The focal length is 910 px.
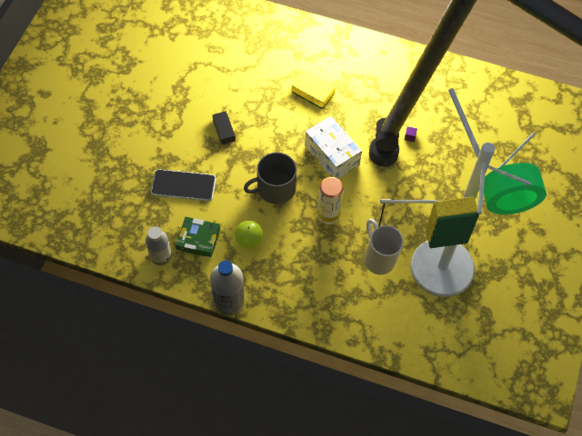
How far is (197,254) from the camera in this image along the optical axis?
2064 mm

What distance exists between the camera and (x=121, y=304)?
1.534 m

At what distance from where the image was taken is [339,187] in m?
2.000

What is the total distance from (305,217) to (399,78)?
1.551 feet

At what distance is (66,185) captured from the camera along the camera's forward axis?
2.145 metres

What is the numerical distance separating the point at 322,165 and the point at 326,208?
17.5 centimetres

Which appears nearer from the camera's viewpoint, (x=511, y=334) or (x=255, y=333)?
(x=511, y=334)

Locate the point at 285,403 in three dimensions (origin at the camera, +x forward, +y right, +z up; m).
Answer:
(1.678, -0.011, -0.344)

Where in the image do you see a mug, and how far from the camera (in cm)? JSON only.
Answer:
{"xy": [275, 178], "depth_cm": 216.0}

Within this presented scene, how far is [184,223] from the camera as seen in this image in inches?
81.58

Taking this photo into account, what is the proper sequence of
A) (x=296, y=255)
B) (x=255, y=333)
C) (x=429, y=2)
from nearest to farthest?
(x=296, y=255), (x=255, y=333), (x=429, y=2)

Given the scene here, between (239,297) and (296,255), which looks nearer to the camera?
(239,297)

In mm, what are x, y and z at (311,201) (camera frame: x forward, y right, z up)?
(2136, 48, 40)

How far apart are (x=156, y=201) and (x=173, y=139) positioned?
17.6 centimetres

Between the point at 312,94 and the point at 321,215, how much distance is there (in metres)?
0.343

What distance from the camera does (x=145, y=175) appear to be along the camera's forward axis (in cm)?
216.2

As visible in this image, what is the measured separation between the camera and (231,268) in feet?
6.085

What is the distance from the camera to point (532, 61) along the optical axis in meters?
3.379
